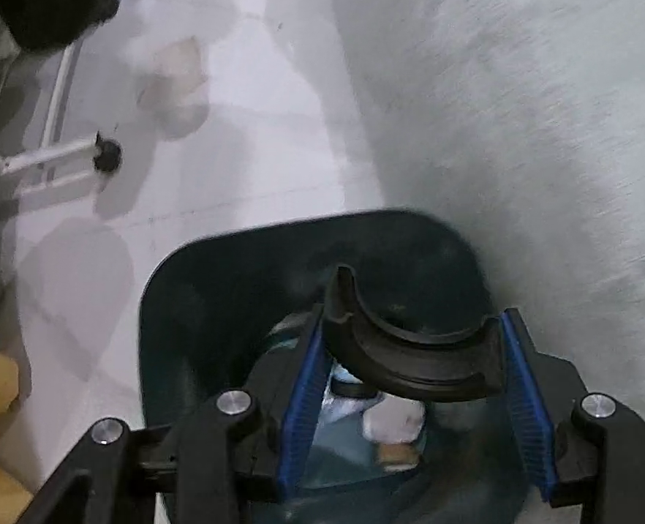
The spot at 217,216 and the curved black handle at 411,356: which is further from the camera?
The spot at 217,216.

I want to know how far the floor at 243,71 is from the camera.
70.0 cm.

What's the distance to the clothes rack at 53,151 from the camera position?
58.4 cm.

distance camera the bed at 564,49
17.1 cm.

From where this photo was taken, how far away is the spot at 269,20?
74.2 cm.

What distance separates the spot at 506,297 from the camera?
23.9 cm.

Looking at this photo, what's the depth of the spot at 366,448?
48.4 cm.

What's the distance to the spot at 602,83 from the camera position?
15.6 cm.

